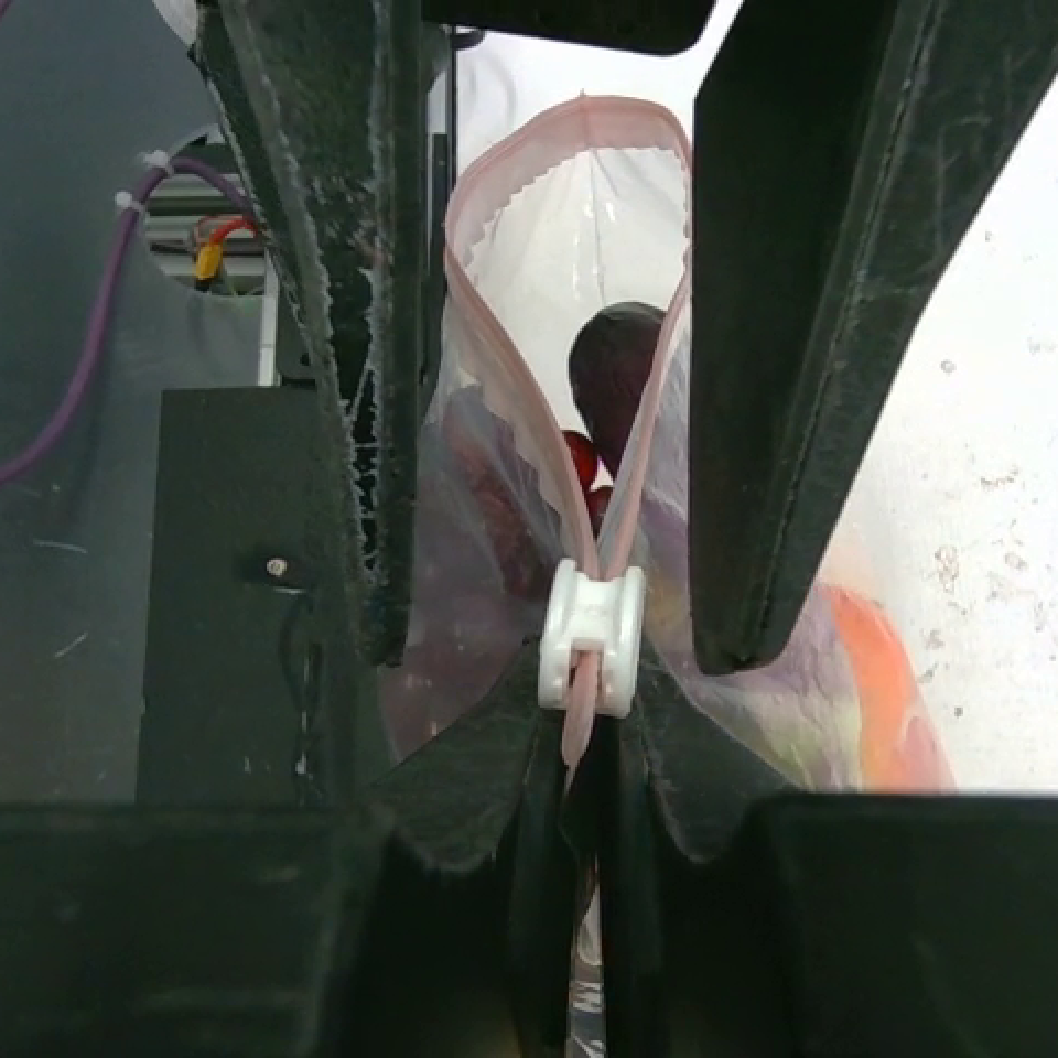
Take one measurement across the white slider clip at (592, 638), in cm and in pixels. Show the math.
Physical size ≈ 1.1 cm
Endpoints: (543, 634), (640, 643)
Apparent size = sqrt((640 - 543)^2 + (643 - 634)^2) = 97 px
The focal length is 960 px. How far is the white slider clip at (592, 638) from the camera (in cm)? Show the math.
Distance = focal length * physical size / apparent size = 960 * 1.1 / 97 = 10.9 cm
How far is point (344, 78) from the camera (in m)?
0.068
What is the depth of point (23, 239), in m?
0.465
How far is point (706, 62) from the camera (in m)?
0.506
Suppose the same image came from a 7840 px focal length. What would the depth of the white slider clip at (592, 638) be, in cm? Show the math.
Distance = focal length * physical size / apparent size = 7840 * 1.1 / 97 = 88.9 cm
